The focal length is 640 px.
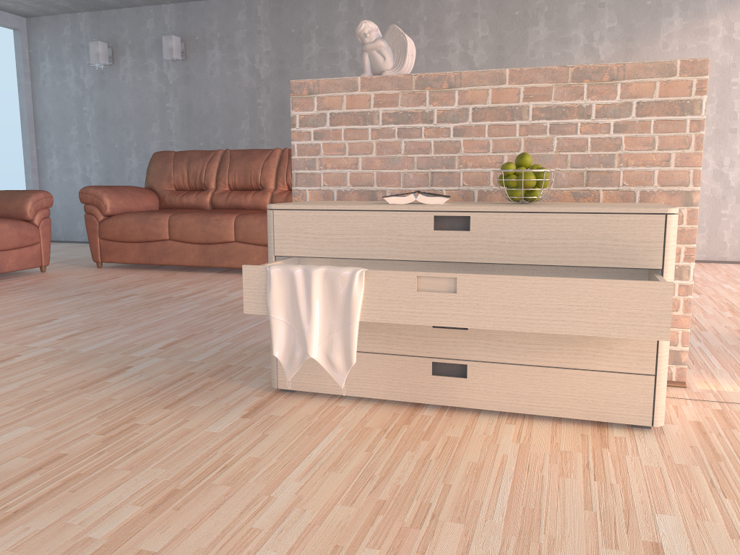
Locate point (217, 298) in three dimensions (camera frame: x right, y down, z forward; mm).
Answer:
(-897, 126, 3778)

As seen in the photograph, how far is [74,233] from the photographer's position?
23.8 ft

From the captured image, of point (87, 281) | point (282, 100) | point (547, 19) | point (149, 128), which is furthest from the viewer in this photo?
point (149, 128)

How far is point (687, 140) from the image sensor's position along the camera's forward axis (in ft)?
6.65

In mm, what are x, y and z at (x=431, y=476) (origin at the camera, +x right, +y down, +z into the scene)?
(144, 465, 1496)

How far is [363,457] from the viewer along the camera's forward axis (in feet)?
5.26

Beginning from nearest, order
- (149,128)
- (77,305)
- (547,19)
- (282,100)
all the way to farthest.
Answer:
(77,305), (547,19), (282,100), (149,128)

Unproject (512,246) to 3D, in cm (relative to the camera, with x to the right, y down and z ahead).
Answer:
(40, -9, 179)

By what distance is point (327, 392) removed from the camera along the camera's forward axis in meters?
2.02

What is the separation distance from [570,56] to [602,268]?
4.18 m

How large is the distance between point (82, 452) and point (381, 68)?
5.24 ft

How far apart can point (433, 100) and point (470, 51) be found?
149 inches

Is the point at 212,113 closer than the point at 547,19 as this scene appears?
No

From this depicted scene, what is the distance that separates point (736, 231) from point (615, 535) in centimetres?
484

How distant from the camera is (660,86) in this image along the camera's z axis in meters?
2.03

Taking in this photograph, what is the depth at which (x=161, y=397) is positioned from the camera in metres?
2.05

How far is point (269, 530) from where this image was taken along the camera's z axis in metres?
1.27

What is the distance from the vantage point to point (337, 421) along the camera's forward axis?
184 cm

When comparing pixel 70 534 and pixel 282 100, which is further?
pixel 282 100

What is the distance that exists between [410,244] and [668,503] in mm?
928

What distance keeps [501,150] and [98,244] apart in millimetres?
3879

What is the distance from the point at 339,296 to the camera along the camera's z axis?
1.73 metres
